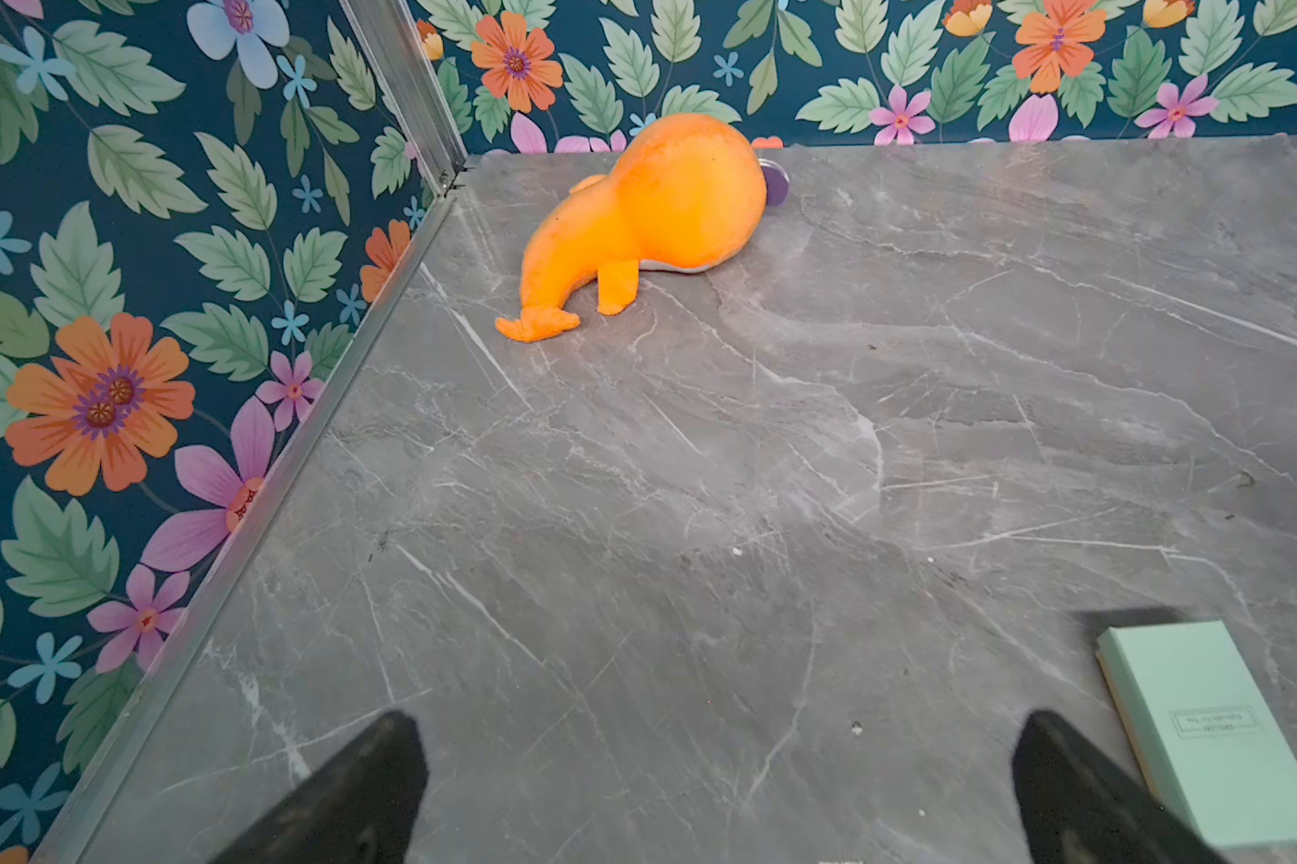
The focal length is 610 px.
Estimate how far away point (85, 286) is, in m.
0.354
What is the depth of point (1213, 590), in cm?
31.6
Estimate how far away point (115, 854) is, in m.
0.285
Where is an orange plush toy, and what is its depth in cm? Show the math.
Location: (669, 216)
Endpoints: (509, 338), (748, 143)
Apparent span = √((748 − 509)² + (338 − 143)²) = 308 px
True span ≈ 21.9 cm
Depth = focal length × true span / apparent span = 610 × 21.9 / 308 = 43.4 cm
